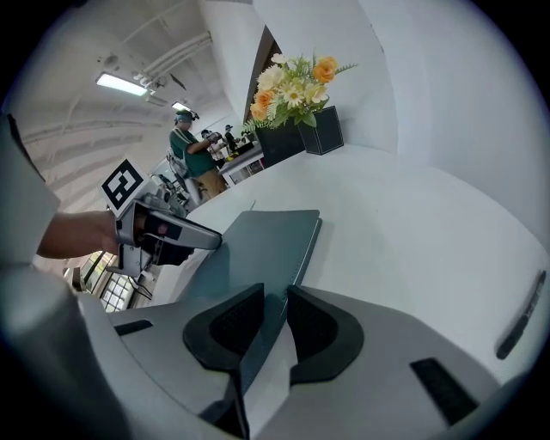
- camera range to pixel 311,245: 13.5 centimeters
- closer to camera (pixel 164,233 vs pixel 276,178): Pixel 164,233
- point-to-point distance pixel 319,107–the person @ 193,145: 148.8 centimeters
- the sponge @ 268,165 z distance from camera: Not in view
